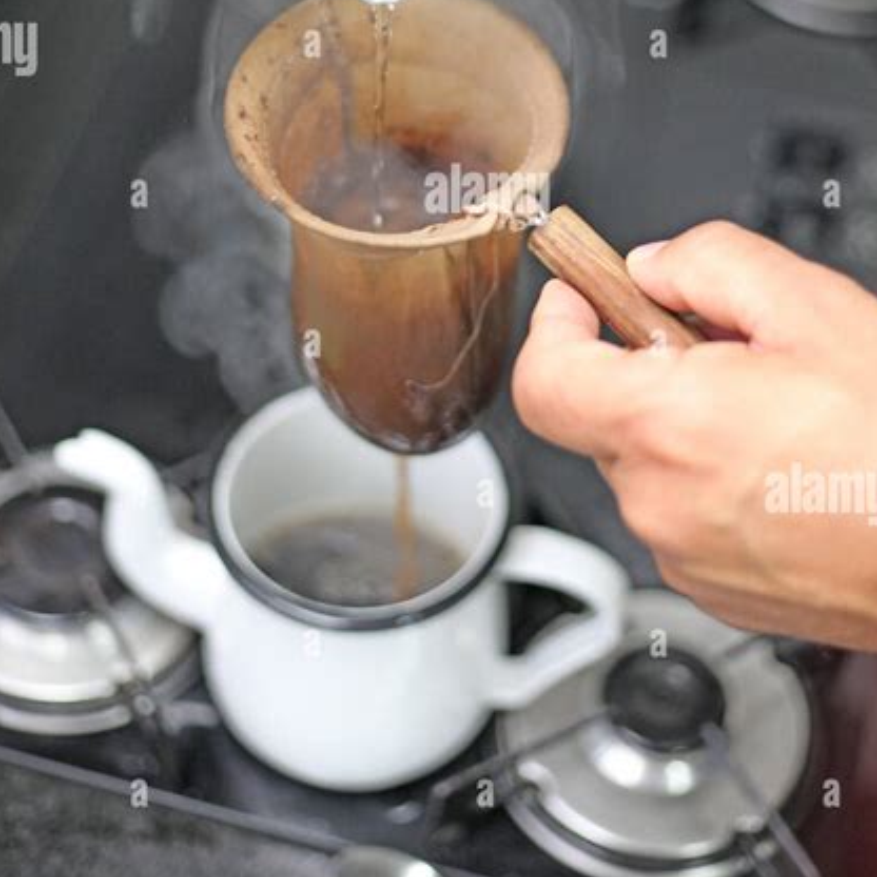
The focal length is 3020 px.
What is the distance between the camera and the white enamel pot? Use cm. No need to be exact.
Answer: 107cm.
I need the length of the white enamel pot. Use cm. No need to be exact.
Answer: 20cm.
